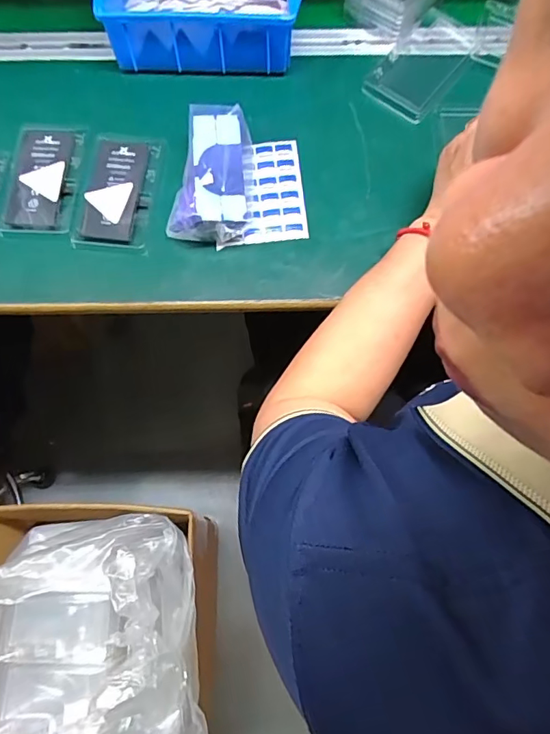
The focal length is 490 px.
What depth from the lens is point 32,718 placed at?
0.540 metres

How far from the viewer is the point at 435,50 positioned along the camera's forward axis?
0.540 m

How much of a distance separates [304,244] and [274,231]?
3.2cm

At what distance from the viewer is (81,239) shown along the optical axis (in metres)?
0.467

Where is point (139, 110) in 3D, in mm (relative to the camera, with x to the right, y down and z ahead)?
(-142, -268, 514)

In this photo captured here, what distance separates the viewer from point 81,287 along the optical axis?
459mm

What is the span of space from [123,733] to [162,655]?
0.061m

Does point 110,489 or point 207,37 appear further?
point 110,489

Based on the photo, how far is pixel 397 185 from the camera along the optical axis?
1.628 ft

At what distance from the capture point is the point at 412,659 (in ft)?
0.462

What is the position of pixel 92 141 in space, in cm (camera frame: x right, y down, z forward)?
(-18.5, -22.8, 49.6)

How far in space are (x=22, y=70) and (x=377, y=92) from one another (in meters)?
0.392

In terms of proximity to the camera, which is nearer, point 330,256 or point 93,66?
point 330,256

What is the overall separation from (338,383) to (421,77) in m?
0.354

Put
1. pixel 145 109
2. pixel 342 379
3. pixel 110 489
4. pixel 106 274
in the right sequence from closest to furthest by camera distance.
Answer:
pixel 342 379, pixel 106 274, pixel 145 109, pixel 110 489

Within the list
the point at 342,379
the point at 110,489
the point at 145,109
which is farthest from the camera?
the point at 110,489

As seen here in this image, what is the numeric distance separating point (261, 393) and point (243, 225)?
686 millimetres

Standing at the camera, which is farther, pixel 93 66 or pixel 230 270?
pixel 93 66

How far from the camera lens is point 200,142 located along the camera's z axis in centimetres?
49.2

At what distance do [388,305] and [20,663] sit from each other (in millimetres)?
586

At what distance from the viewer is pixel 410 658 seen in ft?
0.463

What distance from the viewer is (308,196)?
49.0 centimetres

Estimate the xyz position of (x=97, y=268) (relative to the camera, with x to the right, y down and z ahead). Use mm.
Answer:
(-169, -94, 464)
